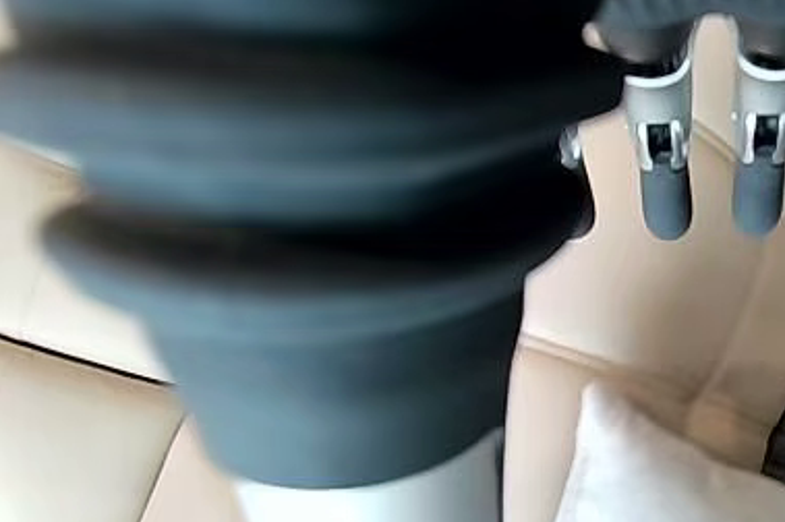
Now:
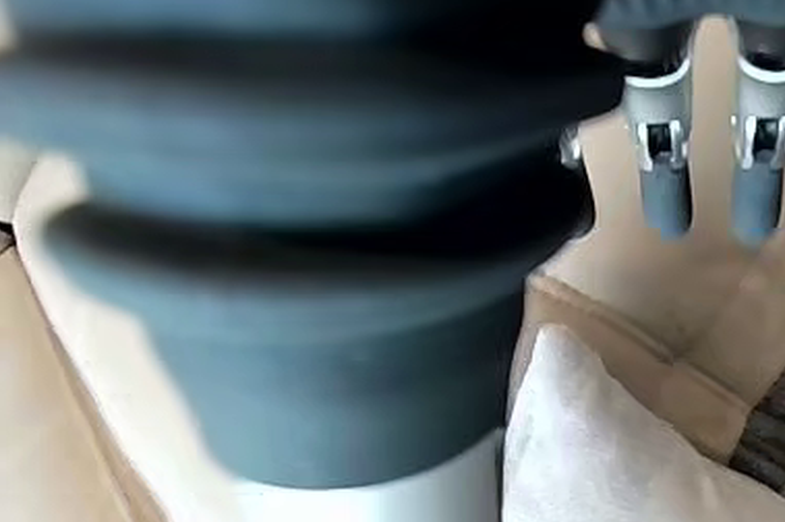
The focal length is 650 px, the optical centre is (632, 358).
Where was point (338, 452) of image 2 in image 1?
on the gripper
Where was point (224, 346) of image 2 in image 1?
on the gripper
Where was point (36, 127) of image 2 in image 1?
on the gripper
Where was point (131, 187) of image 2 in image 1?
on the gripper
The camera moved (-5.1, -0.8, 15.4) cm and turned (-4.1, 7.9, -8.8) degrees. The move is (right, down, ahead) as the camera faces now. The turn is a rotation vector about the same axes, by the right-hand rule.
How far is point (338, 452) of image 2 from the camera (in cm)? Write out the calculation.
Same point in image 1: it moves with the camera, so can't triangulate
Estimated depth ≈ 7.8 cm
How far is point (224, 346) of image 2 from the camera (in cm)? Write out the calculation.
Same point in image 1: it moves with the camera, so can't triangulate
Estimated depth ≈ 6.2 cm
